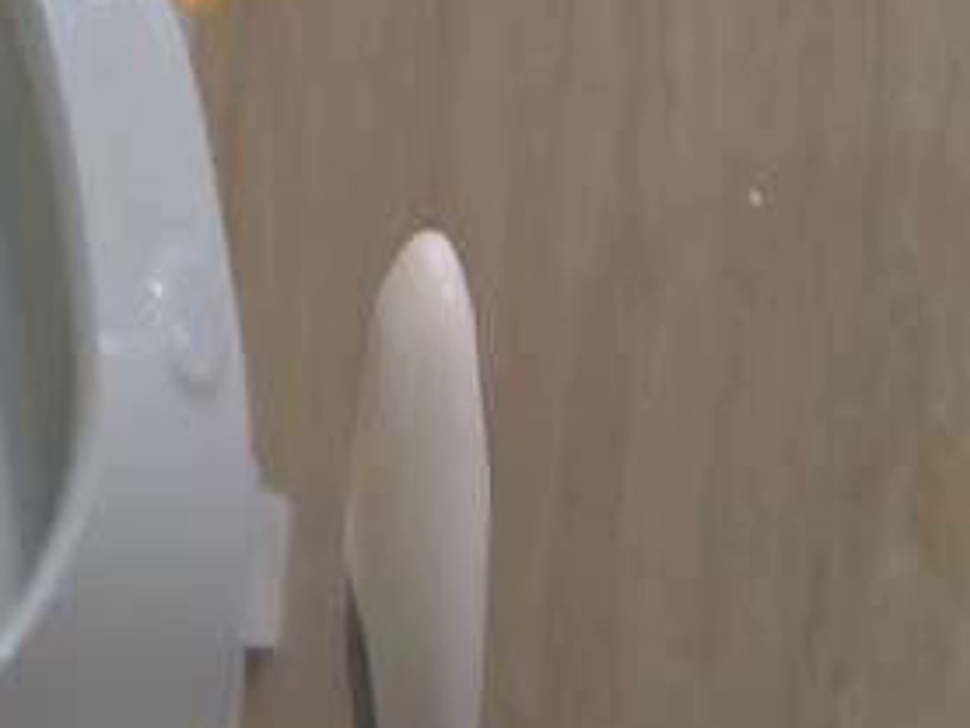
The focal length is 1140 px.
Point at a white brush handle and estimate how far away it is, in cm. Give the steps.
Location: (414, 530)
Edge pixels: (362, 626), (485, 626)
Size in pixels = 485 − 362 = 123 px
Physical size ≈ 1.9 cm
Distance from the camera = focal length × physical size / size in pixels = 1140 × 1.9 / 123 = 17.6 cm
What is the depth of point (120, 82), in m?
0.47
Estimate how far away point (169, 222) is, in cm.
47.4
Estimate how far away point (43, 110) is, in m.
0.45
